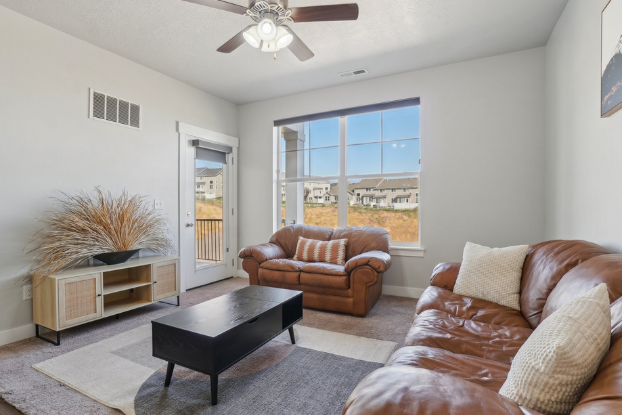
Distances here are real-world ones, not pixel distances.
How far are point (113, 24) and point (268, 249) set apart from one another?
9.02 ft

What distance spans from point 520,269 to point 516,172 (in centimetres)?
164

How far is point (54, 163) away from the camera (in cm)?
295

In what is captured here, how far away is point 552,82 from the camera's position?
2.92 metres

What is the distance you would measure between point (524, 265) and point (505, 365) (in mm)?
1139

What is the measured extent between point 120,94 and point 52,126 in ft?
2.66

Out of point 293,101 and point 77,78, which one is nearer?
point 77,78

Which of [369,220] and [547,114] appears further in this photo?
[369,220]

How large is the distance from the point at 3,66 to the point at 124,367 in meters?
2.69

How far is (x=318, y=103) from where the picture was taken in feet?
14.5

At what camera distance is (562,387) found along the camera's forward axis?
0.75m

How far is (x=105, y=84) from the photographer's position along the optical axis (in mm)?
3349

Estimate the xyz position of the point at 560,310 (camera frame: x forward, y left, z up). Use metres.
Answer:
(0.92, -0.80, -0.33)

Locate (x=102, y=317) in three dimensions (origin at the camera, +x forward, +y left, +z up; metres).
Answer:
(2.76, 1.89, -1.00)

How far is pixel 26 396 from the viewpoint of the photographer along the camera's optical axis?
5.90 feet

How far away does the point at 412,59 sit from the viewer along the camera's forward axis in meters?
3.50

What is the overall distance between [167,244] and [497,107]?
4248 millimetres

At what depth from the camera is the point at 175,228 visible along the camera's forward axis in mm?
4042

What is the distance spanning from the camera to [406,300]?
141 inches

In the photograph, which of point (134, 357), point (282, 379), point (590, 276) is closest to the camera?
point (590, 276)

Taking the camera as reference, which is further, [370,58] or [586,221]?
[370,58]

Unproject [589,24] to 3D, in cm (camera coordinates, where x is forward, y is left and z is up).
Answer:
(206, -195, 128)

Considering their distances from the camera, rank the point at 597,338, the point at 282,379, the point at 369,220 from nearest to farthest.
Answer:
the point at 597,338 < the point at 282,379 < the point at 369,220
